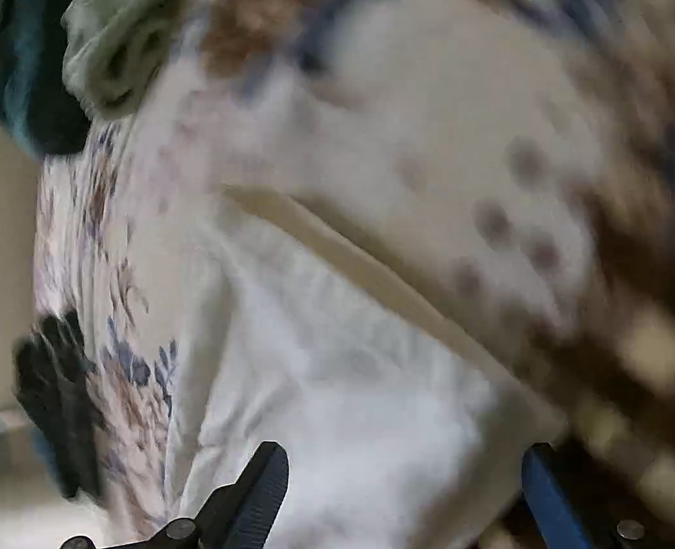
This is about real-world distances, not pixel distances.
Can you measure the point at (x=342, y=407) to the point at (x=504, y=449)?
6.1cm
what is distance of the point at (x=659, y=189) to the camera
7.4cm
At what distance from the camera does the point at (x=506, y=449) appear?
9.9cm
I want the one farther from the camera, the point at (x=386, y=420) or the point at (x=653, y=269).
The point at (x=386, y=420)
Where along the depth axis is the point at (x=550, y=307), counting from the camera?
9.5cm
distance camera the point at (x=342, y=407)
13.8cm
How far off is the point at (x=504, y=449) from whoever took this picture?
9.9cm
